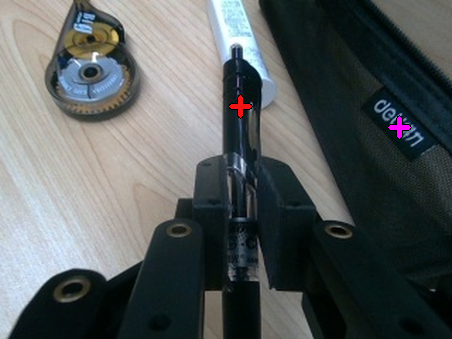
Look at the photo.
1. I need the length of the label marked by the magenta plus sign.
23 millimetres
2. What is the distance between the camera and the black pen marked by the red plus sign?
110 millimetres
